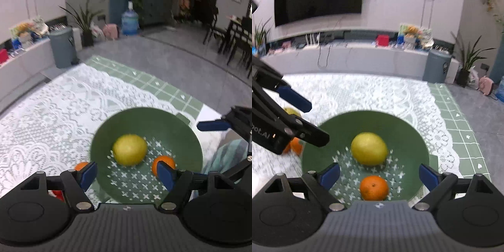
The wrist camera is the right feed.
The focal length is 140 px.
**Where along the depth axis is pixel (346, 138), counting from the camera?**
about 290 mm

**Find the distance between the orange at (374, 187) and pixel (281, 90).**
about 193 mm

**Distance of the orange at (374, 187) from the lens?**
about 210 mm

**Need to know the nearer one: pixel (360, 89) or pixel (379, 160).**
pixel (379, 160)

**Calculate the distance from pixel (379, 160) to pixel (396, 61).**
about 1469 mm

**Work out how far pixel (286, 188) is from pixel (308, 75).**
about 648 mm

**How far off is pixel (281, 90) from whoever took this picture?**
about 149 mm

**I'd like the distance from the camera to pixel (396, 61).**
about 1486 mm

